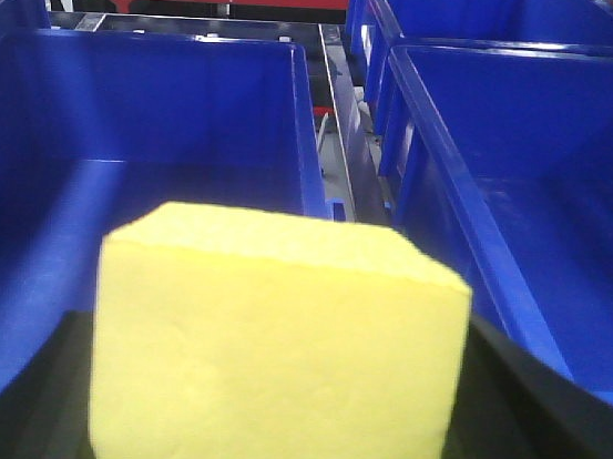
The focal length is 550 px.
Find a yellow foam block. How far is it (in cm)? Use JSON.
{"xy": [277, 347], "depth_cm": 7.7}
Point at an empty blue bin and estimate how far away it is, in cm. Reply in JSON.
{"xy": [133, 203], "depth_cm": 64.0}
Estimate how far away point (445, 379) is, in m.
0.080
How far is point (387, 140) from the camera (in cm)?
67.9
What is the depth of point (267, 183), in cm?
68.3
